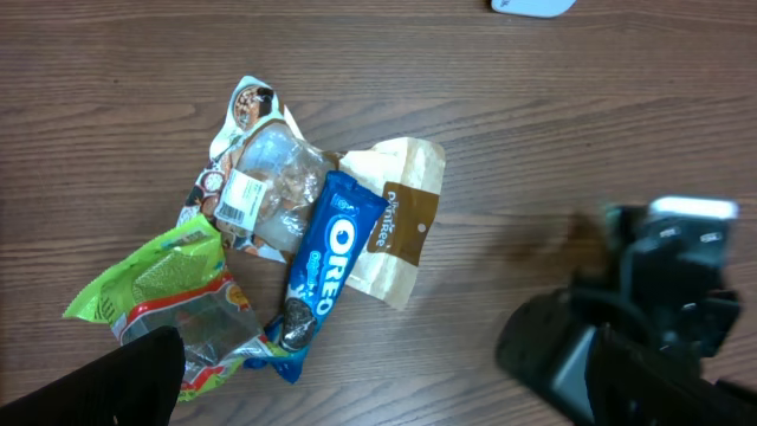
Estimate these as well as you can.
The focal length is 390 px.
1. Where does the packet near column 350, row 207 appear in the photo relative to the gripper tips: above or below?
above
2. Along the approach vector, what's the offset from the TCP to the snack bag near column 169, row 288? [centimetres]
18.0
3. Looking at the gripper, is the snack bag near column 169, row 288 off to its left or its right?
left
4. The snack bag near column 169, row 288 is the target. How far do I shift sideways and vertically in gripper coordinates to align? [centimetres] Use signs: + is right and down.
(-17.0, 11.8)
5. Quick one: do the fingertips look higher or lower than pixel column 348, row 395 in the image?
higher
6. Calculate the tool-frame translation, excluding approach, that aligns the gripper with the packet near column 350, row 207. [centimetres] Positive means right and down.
(-2.4, 6.3)
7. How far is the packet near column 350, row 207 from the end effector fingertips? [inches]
8.9
